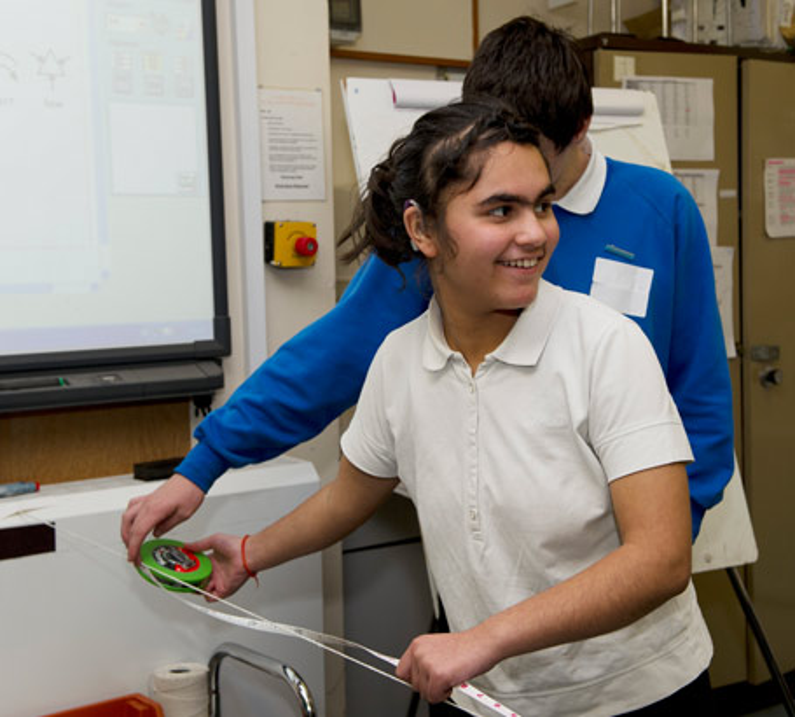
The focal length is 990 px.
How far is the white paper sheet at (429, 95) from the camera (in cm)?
213.3
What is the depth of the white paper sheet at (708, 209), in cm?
283.2
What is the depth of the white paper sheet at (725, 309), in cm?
286.9
